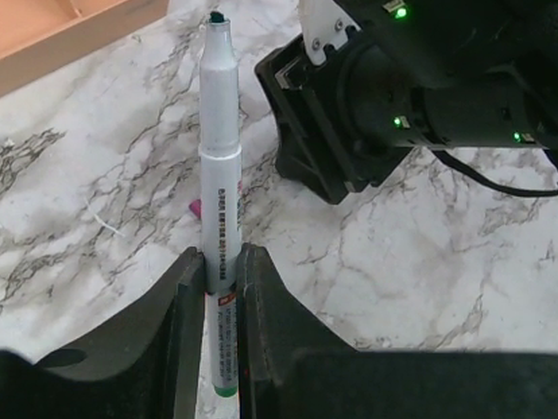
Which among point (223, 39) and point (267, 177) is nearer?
point (223, 39)

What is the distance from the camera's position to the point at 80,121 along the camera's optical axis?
1.229 ft

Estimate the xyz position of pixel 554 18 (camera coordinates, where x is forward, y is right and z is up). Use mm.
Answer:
(179, 92, 64)

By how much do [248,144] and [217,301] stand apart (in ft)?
0.911

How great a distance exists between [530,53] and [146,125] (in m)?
0.272

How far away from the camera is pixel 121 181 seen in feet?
1.212

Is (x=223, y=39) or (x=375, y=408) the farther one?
(x=223, y=39)

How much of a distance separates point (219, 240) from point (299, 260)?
264 mm

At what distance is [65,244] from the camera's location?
34.2 cm

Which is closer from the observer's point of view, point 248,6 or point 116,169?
point 116,169

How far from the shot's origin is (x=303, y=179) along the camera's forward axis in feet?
1.201

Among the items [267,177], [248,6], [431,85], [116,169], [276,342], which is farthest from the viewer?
[248,6]

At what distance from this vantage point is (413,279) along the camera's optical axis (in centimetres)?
41.6

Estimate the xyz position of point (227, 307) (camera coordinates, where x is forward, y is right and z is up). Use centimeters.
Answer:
(14.6, -1.5, -2.7)

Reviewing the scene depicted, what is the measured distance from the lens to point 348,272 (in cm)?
40.0

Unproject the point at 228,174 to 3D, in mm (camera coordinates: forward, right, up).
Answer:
(120, -12, 8)

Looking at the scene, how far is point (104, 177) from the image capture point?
1.203 ft

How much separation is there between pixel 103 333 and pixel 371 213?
0.354m

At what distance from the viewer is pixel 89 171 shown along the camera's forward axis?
1.195ft

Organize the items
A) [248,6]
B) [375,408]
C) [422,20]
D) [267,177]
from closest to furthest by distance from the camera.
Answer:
[375,408] → [422,20] → [267,177] → [248,6]

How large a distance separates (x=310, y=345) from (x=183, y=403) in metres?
0.031

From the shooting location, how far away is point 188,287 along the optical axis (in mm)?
111

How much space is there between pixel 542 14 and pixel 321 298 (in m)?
0.250
